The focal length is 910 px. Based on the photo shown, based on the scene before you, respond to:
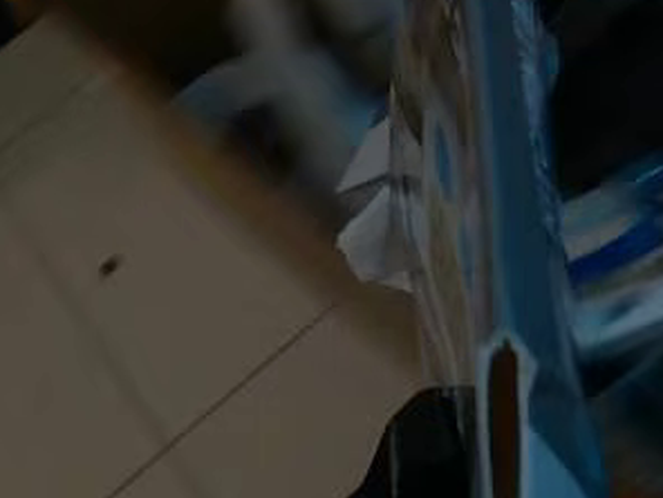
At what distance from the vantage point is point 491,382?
0.220 feet

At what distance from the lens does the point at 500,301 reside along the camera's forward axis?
0.07m

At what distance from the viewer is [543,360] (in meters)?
0.07

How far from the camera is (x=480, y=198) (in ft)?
0.27

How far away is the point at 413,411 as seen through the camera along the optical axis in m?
0.09

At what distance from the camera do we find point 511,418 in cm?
6.4

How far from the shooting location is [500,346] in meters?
0.07

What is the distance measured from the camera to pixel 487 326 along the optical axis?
0.07 metres

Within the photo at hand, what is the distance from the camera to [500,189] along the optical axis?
0.08 meters
